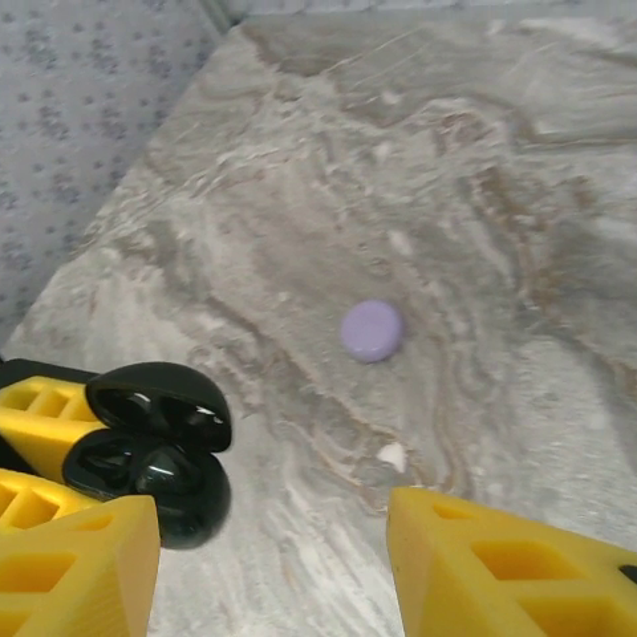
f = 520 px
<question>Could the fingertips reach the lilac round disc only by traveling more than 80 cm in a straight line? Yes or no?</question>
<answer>no</answer>
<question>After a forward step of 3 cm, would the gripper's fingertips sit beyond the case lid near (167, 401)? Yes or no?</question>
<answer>no</answer>
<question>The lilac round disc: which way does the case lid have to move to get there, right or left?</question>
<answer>right</answer>
